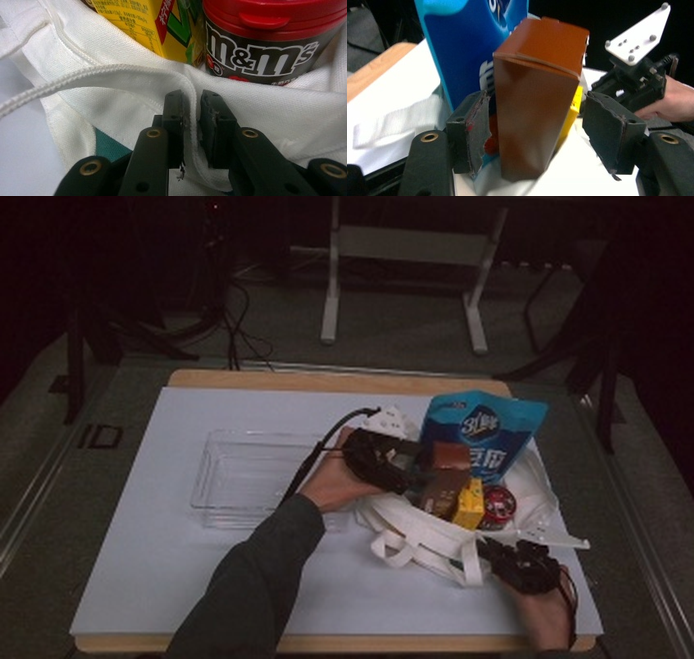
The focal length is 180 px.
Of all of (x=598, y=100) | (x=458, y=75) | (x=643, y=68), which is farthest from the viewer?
(x=643, y=68)

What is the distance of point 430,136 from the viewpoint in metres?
0.070

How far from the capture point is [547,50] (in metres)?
0.105

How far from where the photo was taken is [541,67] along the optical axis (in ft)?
0.314

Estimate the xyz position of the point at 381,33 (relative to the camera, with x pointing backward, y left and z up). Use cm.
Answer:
(-119.7, 94.9, 44.4)

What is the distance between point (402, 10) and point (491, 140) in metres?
1.319

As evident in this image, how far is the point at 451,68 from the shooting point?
103 millimetres

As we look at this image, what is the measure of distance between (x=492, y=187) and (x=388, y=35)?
4.647 feet

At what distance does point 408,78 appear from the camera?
34.4cm

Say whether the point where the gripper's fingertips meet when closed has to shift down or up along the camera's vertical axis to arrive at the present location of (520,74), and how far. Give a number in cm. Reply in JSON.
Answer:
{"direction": "up", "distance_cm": 2.1}

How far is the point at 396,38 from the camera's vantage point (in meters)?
1.202

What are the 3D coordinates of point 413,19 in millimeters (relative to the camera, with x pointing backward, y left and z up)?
(-1198, 727, 533)

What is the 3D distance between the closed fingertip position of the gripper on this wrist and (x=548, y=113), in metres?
0.010

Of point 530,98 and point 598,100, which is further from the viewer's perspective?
point 530,98

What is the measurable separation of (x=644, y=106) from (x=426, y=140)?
10.68 inches

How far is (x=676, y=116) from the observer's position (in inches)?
10.09

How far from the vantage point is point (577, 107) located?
0.602ft

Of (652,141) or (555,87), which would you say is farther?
(555,87)

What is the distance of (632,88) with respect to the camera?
0.240 m

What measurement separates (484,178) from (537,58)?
0.188 m

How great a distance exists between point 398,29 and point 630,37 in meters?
1.405

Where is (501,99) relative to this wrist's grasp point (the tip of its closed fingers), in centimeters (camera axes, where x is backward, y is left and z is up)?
(-0.7, 2.3, 0.7)

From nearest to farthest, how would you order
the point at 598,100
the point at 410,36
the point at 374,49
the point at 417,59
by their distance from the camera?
the point at 598,100
the point at 417,59
the point at 410,36
the point at 374,49

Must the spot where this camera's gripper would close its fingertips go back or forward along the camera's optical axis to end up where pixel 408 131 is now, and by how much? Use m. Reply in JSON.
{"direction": "forward", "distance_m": 0.023}

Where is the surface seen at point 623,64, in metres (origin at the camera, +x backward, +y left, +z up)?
(-0.226, -0.131, 0.043)

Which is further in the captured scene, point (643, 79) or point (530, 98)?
point (643, 79)

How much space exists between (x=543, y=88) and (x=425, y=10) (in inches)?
2.72
